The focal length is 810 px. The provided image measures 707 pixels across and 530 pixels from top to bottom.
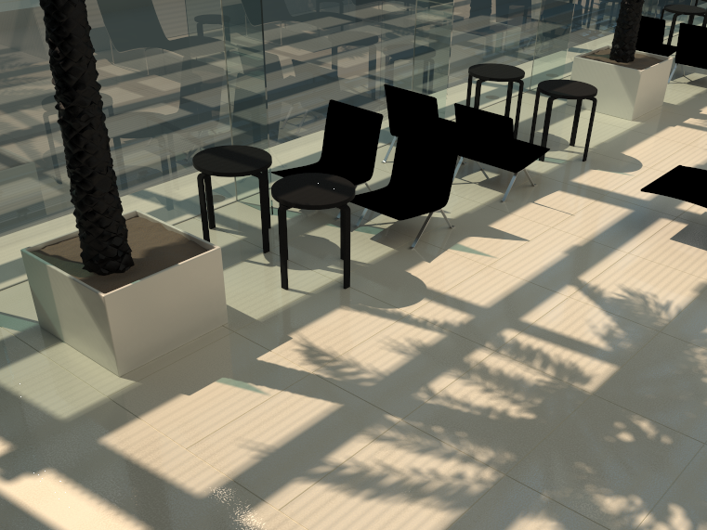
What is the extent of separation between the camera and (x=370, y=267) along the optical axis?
7.22 m

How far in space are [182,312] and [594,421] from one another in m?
3.01

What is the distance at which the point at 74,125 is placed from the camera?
5.28 meters

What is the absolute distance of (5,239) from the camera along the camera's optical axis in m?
6.68

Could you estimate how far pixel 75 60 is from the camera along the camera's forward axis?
202 inches

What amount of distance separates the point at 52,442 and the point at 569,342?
376 centimetres

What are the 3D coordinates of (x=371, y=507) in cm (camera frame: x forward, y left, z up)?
(455, -10, -140)

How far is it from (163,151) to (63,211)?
1.09 metres

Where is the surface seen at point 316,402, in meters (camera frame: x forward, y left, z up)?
(5.45, 0.25, -0.93)

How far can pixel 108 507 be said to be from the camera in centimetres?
455

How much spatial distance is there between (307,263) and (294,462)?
2680 millimetres

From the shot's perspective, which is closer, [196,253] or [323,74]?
[196,253]

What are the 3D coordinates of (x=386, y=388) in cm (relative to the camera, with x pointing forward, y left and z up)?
(560, -23, -86)

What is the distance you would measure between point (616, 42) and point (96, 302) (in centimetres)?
850

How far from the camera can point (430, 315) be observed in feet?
21.4

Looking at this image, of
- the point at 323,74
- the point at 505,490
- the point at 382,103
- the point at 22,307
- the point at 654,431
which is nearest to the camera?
the point at 505,490

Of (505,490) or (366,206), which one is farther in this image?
(366,206)

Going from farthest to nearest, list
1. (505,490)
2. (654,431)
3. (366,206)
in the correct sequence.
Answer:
(366,206), (654,431), (505,490)

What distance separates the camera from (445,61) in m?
9.67

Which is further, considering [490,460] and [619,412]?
[619,412]

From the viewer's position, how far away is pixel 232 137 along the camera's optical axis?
816 cm

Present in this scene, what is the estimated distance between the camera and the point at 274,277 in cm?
703

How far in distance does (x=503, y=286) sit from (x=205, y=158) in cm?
280
